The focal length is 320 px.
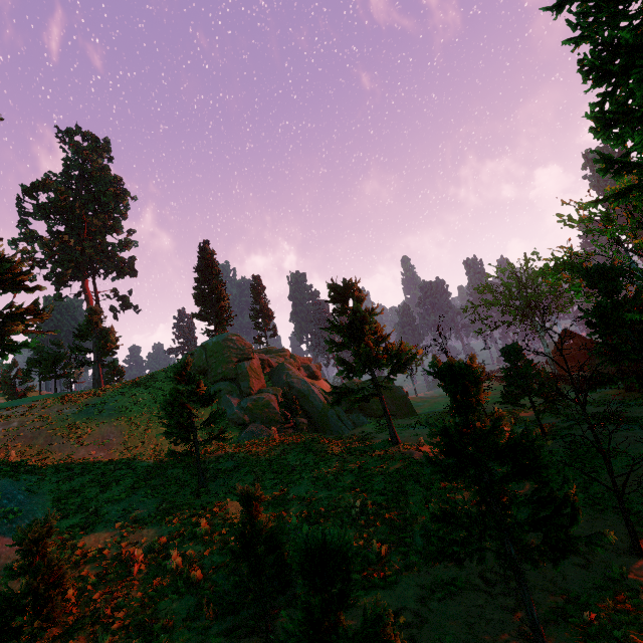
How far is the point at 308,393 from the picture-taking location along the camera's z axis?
103ft

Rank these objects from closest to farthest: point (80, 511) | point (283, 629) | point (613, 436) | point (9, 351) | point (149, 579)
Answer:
point (283, 629) → point (149, 579) → point (80, 511) → point (9, 351) → point (613, 436)

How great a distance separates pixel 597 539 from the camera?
544cm

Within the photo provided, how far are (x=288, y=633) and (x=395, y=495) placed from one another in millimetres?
11875

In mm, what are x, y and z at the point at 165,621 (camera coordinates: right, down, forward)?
(-4199, 8060, 8641)

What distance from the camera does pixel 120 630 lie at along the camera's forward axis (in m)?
8.44

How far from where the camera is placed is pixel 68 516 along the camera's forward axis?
12.6 m

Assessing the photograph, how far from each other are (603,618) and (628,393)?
26.7 m

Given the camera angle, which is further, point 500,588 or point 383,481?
point 383,481

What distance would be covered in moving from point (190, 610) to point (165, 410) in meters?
8.02

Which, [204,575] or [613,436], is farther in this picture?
[613,436]

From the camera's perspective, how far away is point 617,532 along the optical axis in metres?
10.4

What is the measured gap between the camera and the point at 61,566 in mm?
7520

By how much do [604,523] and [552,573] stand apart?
372cm

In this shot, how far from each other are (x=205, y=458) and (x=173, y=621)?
10.6m

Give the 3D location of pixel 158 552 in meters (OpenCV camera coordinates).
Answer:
(-5.73, 8.10, 11.29)

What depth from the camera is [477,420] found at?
8.06 meters

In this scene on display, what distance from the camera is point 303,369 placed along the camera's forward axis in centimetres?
5019

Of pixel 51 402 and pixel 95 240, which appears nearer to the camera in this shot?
pixel 51 402

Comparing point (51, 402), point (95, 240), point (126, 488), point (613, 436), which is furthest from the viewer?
point (95, 240)

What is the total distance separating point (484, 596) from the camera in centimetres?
854

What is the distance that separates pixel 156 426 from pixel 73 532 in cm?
1473

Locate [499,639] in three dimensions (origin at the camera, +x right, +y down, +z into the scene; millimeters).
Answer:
(3920, 6989, 7066)
